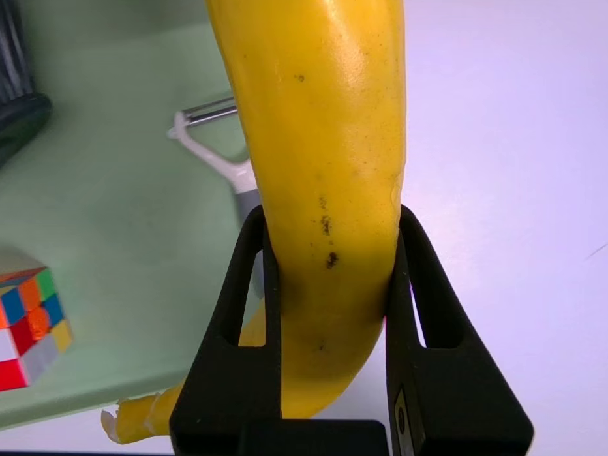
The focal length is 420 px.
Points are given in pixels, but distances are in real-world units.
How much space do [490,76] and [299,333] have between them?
24.2 centimetres

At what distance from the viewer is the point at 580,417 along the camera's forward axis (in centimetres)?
34.1

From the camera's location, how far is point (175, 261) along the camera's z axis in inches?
11.12

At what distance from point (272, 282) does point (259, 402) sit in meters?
0.03

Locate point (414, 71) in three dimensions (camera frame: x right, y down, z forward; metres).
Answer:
(0.070, -0.100, 0.274)

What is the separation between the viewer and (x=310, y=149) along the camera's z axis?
0.08 meters

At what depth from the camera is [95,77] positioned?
25.5 cm

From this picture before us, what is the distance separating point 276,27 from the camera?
0.234 feet

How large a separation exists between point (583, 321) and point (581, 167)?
117 millimetres

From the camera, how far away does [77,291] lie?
0.28 m

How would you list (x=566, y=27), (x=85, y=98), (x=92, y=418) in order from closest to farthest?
(x=85, y=98), (x=566, y=27), (x=92, y=418)

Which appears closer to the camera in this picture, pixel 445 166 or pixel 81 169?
pixel 81 169

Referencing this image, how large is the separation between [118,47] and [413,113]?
18.9cm

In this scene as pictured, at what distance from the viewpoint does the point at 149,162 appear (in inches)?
10.55

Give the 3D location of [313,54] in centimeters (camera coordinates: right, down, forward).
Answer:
(0.2, -3.0, 7.2)

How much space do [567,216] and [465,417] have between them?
0.941ft

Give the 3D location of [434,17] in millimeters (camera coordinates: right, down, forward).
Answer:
(81, -132, 268)

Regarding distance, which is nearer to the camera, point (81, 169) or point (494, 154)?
point (81, 169)

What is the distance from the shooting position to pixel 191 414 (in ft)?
0.23

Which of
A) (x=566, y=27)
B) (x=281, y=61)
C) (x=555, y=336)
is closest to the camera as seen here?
(x=281, y=61)

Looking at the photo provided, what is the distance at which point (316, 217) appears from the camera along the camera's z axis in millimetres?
91

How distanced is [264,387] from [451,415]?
3.1 centimetres

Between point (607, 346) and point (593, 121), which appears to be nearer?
point (593, 121)
